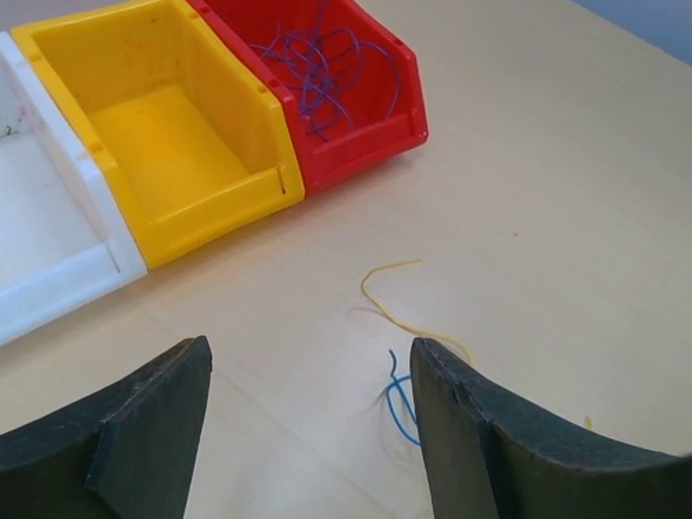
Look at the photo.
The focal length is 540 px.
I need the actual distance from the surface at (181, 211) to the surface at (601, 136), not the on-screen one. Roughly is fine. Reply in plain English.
The direct distance between the surface at (181, 211) and the surface at (601, 136) works out to 16 inches.

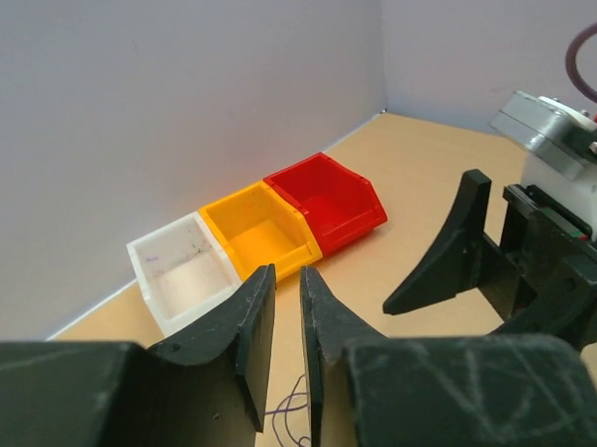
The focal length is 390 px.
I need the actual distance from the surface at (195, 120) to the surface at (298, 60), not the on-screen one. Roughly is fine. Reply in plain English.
The direct distance between the surface at (195, 120) and the surface at (298, 60) works out to 9 inches.

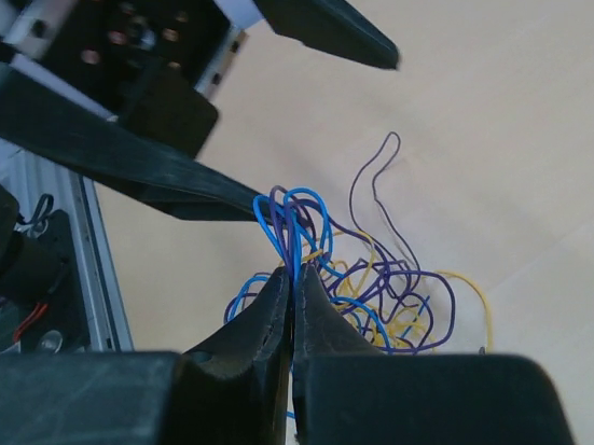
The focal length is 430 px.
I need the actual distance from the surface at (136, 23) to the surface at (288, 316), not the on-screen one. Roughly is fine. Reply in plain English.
The direct distance between the surface at (136, 23) and the surface at (288, 316) works out to 6 inches.

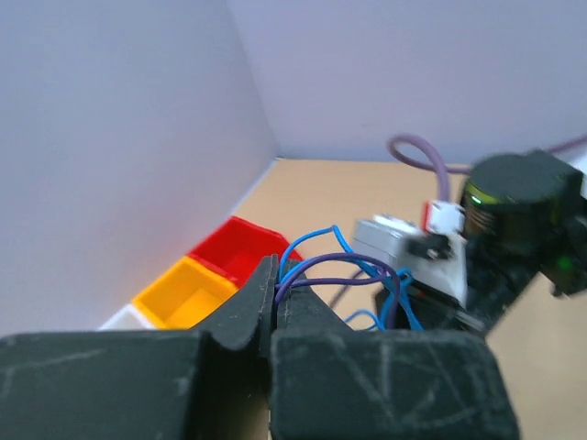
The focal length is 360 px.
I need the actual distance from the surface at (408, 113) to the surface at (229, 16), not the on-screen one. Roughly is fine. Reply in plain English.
The direct distance between the surface at (408, 113) and the surface at (229, 16) works out to 17 inches.

